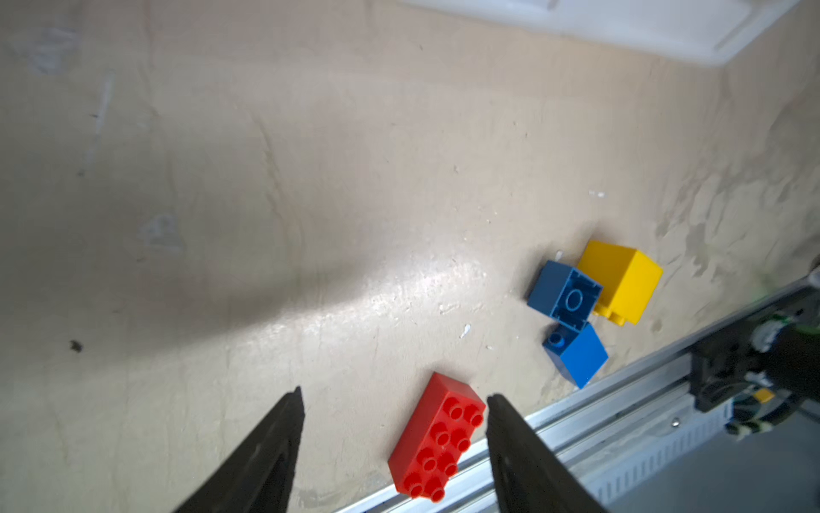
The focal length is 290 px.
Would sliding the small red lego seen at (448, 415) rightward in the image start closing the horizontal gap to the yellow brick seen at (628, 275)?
yes

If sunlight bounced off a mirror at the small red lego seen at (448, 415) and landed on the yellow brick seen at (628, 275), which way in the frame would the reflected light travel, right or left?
right

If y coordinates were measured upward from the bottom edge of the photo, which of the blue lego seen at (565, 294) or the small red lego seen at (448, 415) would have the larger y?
the blue lego

